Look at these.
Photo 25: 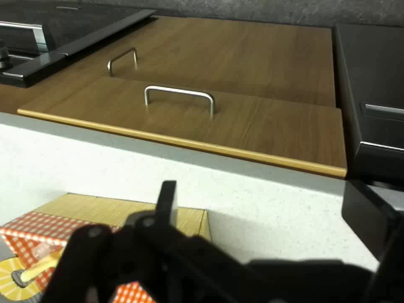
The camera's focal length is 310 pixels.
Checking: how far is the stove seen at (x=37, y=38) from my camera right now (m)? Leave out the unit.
0.659

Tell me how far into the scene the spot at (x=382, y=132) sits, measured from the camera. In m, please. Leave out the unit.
0.360

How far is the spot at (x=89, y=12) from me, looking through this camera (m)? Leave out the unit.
1.013

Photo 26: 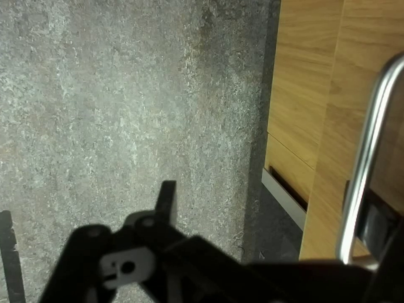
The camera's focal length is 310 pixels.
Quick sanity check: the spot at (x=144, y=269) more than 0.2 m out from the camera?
no

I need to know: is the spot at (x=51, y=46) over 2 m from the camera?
no

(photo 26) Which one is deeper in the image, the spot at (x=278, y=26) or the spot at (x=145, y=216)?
spot at (x=278, y=26)

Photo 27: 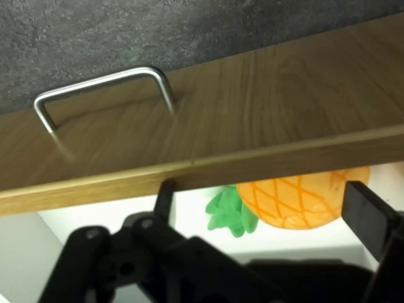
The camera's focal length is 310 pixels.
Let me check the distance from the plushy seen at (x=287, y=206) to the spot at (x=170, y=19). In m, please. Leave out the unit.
0.821

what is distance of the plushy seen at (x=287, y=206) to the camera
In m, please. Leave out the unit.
0.211

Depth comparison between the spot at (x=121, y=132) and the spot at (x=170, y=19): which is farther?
spot at (x=170, y=19)

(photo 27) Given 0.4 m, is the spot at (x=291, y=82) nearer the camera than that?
yes

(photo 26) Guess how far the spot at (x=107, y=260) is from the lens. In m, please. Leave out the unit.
0.106

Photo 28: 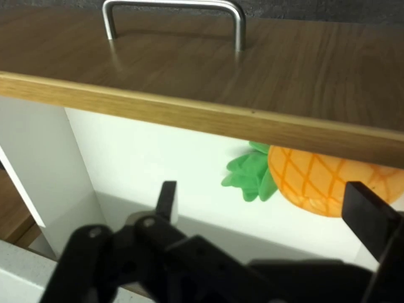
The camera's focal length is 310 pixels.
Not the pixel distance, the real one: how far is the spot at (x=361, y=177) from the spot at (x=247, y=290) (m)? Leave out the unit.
0.151

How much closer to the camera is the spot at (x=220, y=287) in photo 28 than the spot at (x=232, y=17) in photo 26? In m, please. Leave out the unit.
0.740

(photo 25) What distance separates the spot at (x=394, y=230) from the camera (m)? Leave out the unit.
0.110

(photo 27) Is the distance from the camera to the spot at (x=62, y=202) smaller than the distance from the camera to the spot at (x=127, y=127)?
yes

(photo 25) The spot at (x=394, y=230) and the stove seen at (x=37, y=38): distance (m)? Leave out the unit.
0.742

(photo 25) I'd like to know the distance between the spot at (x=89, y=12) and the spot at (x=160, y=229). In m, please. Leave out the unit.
1.084

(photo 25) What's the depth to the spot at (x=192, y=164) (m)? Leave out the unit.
0.351

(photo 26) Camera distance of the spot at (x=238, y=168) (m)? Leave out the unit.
1.016

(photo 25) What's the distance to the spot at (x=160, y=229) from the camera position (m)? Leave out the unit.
0.112

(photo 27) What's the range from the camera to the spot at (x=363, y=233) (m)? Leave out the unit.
0.140

